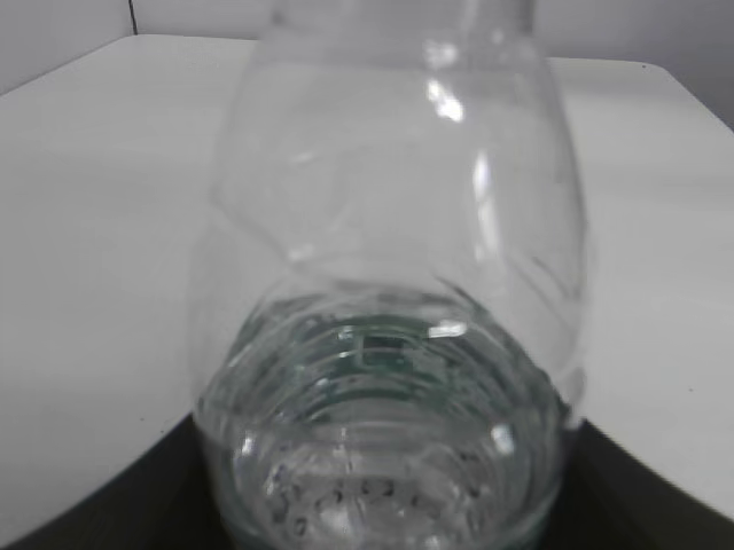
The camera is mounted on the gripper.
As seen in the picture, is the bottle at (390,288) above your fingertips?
Yes.
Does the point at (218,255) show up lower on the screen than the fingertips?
No.
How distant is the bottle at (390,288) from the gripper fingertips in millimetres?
Right now, the bottle at (390,288) is 161 millimeters from the gripper tips.
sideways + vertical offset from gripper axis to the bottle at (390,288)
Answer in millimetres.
The in-plane displacement from the gripper axis to the bottle at (390,288) amounts to 8 millimeters right and 39 millimeters down.
